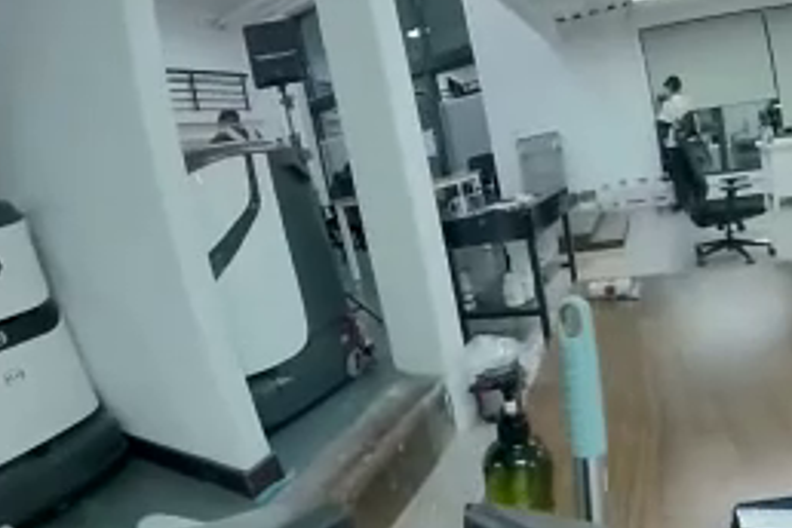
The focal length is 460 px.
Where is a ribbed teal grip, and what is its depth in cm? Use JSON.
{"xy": [572, 320], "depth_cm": 27.2}
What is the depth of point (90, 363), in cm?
154.2
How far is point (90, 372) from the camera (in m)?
1.560
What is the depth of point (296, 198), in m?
1.791
